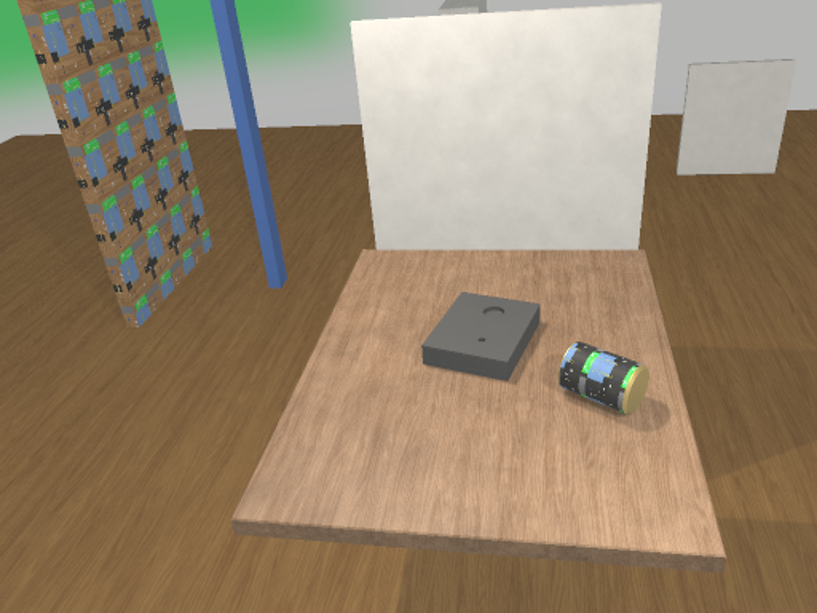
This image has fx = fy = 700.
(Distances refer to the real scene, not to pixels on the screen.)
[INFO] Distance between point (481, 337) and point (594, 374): 21 centimetres
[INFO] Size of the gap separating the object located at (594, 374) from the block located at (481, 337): 8 centimetres
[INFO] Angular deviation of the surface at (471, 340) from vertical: 89°
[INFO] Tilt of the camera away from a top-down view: 59°
